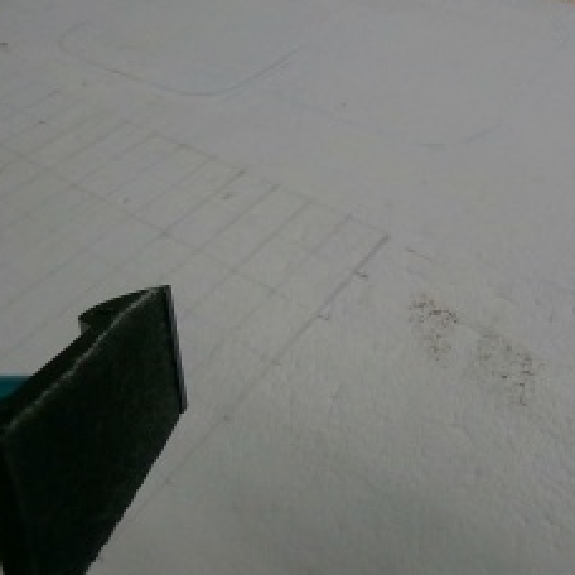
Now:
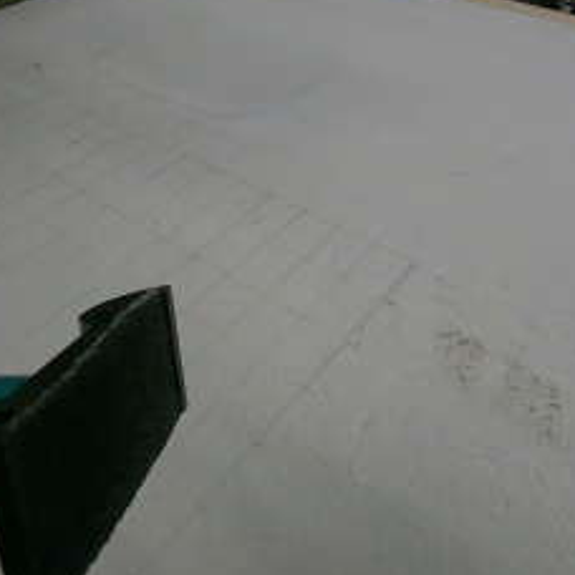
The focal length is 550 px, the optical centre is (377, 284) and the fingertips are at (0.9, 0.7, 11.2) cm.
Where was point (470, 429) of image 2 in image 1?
[442, 398]
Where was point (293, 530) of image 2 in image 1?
[262, 501]
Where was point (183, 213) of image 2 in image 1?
[153, 190]
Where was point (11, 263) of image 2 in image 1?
out of view
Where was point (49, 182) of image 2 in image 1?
[14, 162]
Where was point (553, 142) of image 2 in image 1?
[529, 113]
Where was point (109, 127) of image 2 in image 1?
[77, 106]
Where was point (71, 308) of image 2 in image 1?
[39, 289]
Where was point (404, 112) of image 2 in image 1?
[379, 86]
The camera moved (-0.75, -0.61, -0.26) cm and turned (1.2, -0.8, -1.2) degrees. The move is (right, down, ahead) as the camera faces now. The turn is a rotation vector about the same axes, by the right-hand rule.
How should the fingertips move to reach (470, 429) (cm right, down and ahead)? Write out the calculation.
Same point in image 1: (442, 398)
Lens distortion: small
With the camera's turn undone = (442, 398) rotated by (-1.2, 0.8, 1.2) degrees = (448, 412)
Disparity in x = 448 - 470 = -22 px
Pixels from centre = 448 - 377 = 71 px
Depth = (focal length * move right - pixels from centre * move ahead) / disparity = (550 * (-0.75) - 71 * (-0.26)) / (-22) = (-412.5 - (-18.46)) / (-22) = -394.04 / (-22) = 17.9 cm
Right of the camera = (x - centre x) * depth / focal length = (470 - 377) * 17.9 / 550 = 3.0 cm
Down from the camera = (y - centre y) * depth / focal length = (429 - 284) * 17.9 / 550 = 4.7 cm
Offset = (right, down, depth) - fingertips = (3.0, 4.7, 17.9) - (0.9, 0.7, 11.2) = (2.1, 4.0, 6.7) cm
Between the fingers? no
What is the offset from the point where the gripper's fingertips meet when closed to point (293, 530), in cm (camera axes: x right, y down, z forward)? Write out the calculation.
Same point in image 1: (262, 501)
Lens distortion: small
With the camera's turn undone = (262, 501) rotated by (-1.2, 0.8, 1.2) degrees = (264, 511)
Disparity in x = 264 - 293 = -29 px
Pixels from centre = 264 - 377 = -113 px
Depth = (focal length * move right - pixels from centre * move ahead) / disparity = (550 * (-0.75) - (-113) * (-0.26)) / (-29) = (-412.5 - 29.38) / (-29) = -441.88 / (-29) = 15.2 cm
Right of the camera = (x - centre x) * depth / focal length = (293 - 377) * 15.2 / 550 = -2.3 cm
Down from the camera = (y - centre y) * depth / focal length = (530 - 284) * 15.2 / 550 = 6.8 cm
Offset = (right, down, depth) - fingertips = (-2.3, 6.8, 15.2) - (0.9, 0.7, 11.2) = (-3.2, 6.1, 4.0) cm
Between the fingers? no
